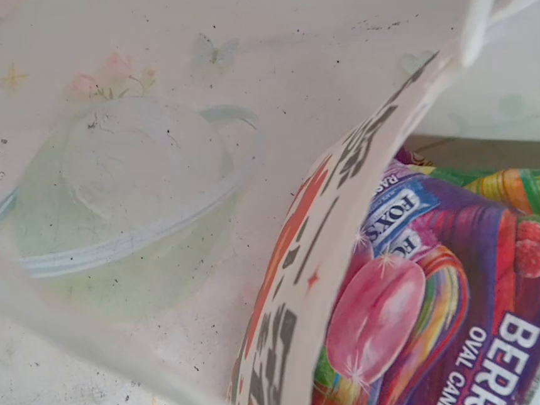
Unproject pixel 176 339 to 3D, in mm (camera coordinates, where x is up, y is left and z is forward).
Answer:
(-105, 76, 341)

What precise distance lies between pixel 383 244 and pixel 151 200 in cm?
26.3

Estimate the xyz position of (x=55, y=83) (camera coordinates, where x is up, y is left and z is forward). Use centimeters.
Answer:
(10.4, 20.5, 42.0)

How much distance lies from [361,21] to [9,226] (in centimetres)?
37.2

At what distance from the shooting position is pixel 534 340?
0.444 feet

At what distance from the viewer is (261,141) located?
0.39 m

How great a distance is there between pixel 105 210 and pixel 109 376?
13.1cm

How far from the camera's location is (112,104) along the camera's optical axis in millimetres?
411

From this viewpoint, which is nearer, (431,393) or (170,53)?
(431,393)

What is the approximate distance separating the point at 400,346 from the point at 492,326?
0.102ft

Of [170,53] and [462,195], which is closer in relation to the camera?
[462,195]

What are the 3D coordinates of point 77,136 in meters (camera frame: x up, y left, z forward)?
(0.056, 0.177, 0.401)

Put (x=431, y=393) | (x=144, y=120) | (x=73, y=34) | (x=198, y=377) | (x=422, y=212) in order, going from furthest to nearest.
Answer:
(x=73, y=34) → (x=144, y=120) → (x=198, y=377) → (x=422, y=212) → (x=431, y=393)

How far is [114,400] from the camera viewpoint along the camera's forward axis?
1.074 feet

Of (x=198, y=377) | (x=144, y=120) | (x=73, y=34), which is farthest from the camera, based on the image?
(x=73, y=34)

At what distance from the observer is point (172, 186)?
383 mm

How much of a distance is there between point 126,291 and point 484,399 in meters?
0.29

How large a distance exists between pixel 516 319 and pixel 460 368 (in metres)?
0.02

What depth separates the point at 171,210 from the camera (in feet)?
1.23

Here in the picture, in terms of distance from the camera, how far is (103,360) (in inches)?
13.15

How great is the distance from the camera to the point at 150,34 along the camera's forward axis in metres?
0.43

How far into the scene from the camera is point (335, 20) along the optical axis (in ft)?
1.42

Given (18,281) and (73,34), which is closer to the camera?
(18,281)
